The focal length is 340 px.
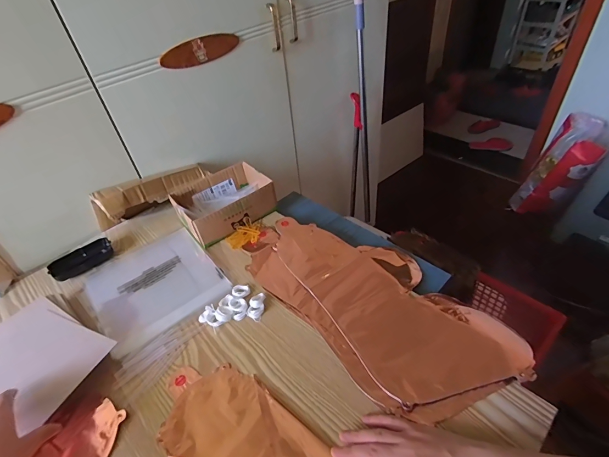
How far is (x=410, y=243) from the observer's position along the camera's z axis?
37.32 inches

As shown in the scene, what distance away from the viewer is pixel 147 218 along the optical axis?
2.474ft

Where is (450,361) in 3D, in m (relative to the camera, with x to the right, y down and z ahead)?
(0.199, 0.182, 0.463)

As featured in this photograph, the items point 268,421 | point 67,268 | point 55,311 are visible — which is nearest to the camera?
point 268,421

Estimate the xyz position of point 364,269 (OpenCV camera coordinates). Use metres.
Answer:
(0.104, 0.072, 0.592)

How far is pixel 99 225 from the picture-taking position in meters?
0.73

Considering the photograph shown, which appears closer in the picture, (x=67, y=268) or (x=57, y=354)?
(x=57, y=354)

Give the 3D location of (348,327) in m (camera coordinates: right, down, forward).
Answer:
(0.067, 0.149, 0.510)

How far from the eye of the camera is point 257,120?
3.209 ft

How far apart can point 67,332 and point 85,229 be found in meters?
0.28

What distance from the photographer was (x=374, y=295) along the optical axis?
1.801ft

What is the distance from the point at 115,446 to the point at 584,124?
223.7 cm

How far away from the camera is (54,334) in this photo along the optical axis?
516 millimetres

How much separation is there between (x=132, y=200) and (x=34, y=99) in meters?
0.23

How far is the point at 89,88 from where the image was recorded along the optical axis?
0.63m

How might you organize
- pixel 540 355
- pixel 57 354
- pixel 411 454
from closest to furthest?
pixel 411 454 → pixel 57 354 → pixel 540 355

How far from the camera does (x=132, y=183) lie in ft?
2.42

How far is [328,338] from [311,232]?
22.3 cm

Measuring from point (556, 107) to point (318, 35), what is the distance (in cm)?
135.2

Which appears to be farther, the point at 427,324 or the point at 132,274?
the point at 132,274

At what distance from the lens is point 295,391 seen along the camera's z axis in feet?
1.48

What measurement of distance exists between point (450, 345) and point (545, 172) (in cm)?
165.6

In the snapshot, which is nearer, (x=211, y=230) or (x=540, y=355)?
(x=211, y=230)
